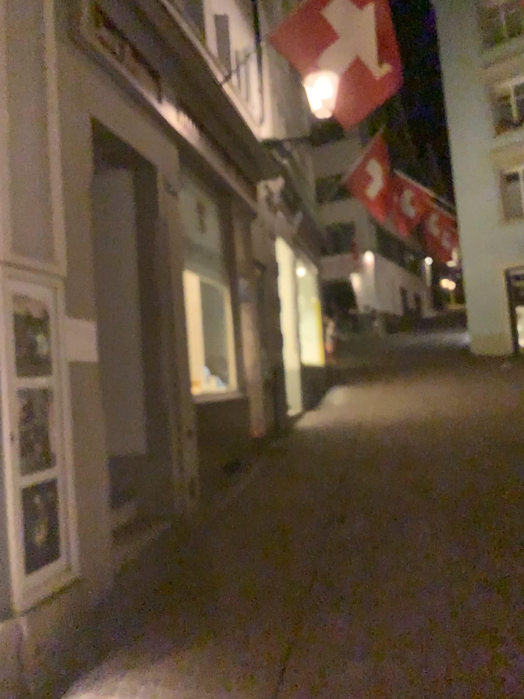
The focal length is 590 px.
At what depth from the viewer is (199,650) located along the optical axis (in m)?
2.98

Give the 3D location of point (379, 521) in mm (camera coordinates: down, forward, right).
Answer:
(1402, 4629, 925)

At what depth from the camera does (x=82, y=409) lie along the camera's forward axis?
11.2ft

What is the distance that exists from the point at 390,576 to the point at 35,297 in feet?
8.64

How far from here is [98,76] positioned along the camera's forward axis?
428cm

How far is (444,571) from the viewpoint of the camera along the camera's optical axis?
3.65 metres

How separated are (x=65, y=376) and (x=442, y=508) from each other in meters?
3.16

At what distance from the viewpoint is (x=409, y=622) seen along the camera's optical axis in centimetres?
309

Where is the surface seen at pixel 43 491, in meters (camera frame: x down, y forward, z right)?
(0.75, 2.98, -1.09)

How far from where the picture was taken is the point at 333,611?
328 cm

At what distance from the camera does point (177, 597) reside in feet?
11.7

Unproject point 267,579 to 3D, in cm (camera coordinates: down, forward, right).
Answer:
(151, 377, 4)

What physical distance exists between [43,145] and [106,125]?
4.83ft

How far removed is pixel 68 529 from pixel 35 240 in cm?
151

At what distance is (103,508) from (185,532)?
1.05 metres

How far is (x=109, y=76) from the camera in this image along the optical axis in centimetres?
452

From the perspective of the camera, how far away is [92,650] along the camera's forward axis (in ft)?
9.89

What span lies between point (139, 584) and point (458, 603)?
1.92 m
